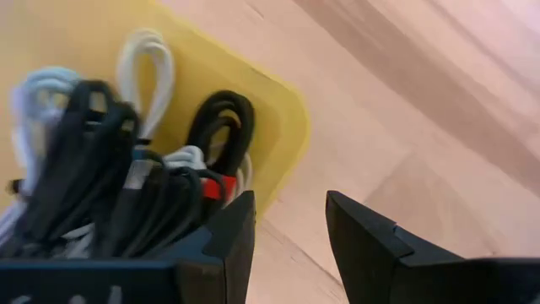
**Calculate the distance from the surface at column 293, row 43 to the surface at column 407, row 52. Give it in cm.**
6.7 centimetres

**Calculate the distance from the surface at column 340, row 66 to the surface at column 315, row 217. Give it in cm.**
9.4 centimetres

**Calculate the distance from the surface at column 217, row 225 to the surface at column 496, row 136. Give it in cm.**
17.6 centimetres

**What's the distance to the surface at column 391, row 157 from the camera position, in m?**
0.166 metres

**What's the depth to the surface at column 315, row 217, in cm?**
17.3 centimetres

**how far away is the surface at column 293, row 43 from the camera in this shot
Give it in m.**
0.162 metres

